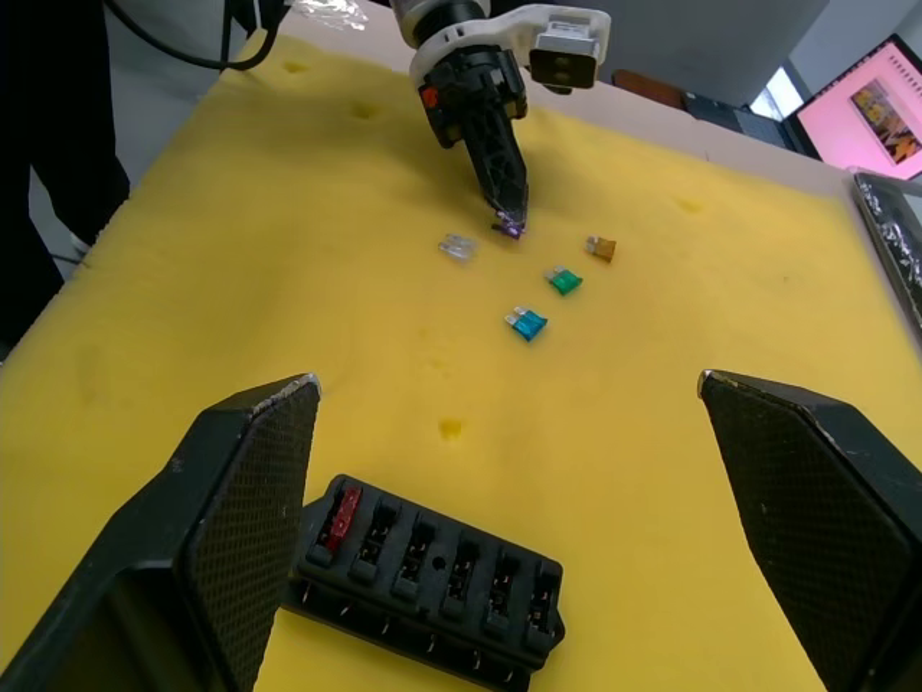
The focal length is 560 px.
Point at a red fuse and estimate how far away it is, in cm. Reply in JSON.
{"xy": [350, 498], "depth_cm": 18.9}
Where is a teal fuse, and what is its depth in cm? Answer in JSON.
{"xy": [526, 323], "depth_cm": 29.8}
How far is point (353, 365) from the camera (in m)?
0.257
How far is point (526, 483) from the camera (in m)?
0.242
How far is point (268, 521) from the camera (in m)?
0.077
